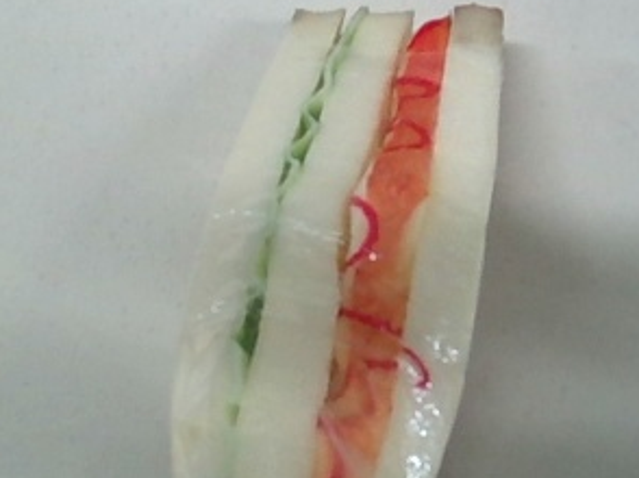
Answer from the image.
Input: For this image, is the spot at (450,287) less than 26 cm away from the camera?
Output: yes
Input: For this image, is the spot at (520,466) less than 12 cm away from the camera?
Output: no
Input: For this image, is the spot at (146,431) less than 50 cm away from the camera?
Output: yes
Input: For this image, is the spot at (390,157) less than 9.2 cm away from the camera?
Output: no
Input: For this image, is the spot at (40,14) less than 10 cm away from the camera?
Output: no
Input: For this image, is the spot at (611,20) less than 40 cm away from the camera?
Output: yes
